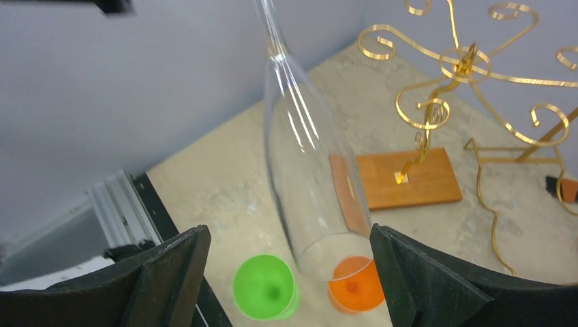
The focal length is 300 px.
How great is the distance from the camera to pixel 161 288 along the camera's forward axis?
9.1 cm

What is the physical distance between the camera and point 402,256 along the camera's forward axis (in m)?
0.10

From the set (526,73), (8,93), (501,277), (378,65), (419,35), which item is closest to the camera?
(501,277)

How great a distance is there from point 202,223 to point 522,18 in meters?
0.72

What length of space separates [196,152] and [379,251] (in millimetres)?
636

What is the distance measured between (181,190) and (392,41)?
26.07 inches

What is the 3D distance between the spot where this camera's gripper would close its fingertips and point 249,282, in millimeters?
306

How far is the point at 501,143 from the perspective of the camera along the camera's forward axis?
643 millimetres

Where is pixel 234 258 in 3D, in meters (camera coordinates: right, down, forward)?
(-0.117, 0.179, 0.576)

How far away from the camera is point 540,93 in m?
0.56

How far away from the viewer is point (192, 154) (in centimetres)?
70.2

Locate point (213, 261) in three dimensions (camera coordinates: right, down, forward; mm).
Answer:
(-158, 184, 574)

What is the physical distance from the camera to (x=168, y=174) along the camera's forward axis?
0.68 m

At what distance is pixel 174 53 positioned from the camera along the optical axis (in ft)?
1.86

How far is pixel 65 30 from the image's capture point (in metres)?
0.44

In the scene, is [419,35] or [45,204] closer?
[45,204]

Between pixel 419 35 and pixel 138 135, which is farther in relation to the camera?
pixel 419 35

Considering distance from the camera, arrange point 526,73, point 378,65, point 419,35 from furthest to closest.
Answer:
1. point 378,65
2. point 419,35
3. point 526,73

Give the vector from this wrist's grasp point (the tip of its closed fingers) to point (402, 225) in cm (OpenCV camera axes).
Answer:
(21.4, 7.8, 43.0)

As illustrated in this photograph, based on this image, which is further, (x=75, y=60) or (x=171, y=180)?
(x=171, y=180)

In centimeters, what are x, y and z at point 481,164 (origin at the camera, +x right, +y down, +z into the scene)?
(39.7, -0.5, 62.2)

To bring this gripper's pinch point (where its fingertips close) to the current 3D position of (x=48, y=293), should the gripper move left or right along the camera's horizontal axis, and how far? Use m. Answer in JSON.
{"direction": "left", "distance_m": 0.040}

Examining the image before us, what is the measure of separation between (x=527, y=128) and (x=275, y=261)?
60.1 centimetres

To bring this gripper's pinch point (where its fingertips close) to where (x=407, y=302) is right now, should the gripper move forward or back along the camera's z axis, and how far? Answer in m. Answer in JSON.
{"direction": "back", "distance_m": 0.045}

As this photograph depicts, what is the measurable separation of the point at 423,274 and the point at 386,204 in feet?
1.68

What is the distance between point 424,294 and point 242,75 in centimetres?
68.9

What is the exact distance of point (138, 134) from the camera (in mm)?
640
